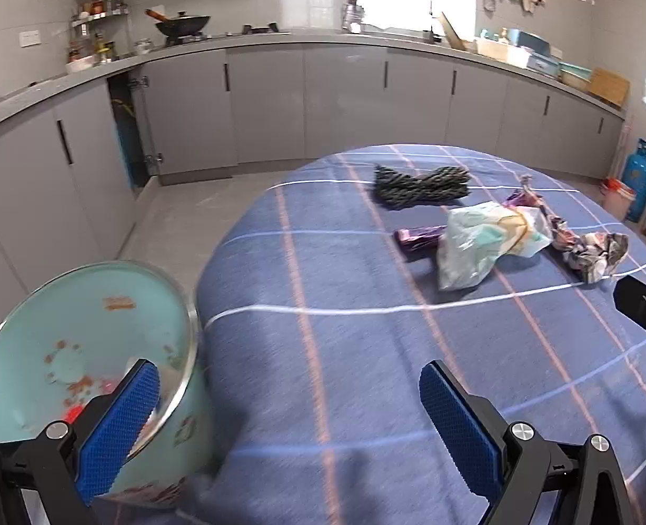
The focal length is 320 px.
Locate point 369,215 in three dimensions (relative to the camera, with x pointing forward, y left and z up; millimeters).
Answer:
(317, -46, 47)

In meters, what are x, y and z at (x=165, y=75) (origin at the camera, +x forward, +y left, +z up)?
(1.302, 0.766, 0.959)

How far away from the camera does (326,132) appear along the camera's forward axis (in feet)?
5.56

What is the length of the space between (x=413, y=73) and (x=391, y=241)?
1.66 meters

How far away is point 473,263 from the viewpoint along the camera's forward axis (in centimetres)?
22.7

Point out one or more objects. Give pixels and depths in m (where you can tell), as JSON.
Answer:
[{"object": "blue checked cloth", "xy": [341, 401], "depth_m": 0.158}, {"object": "teal bin", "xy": [78, 348], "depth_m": 0.285}, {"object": "purple wrapper", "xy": [420, 237], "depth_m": 0.272}, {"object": "worktop", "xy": [288, 38], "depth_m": 1.322}, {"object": "crumpled printed wrapper", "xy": [594, 247]}]

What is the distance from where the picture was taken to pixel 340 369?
0.572ft

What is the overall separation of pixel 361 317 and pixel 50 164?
938 mm

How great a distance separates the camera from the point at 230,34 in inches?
56.16

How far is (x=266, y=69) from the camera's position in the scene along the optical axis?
1.41 metres

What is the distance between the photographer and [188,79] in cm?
135.0

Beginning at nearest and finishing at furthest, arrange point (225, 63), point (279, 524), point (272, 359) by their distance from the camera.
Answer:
point (279, 524)
point (272, 359)
point (225, 63)

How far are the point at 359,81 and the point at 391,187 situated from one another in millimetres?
1486

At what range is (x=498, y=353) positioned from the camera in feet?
0.64

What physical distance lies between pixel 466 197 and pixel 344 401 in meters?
0.31

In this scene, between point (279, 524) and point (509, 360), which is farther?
point (509, 360)

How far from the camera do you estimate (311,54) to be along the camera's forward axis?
140.2cm
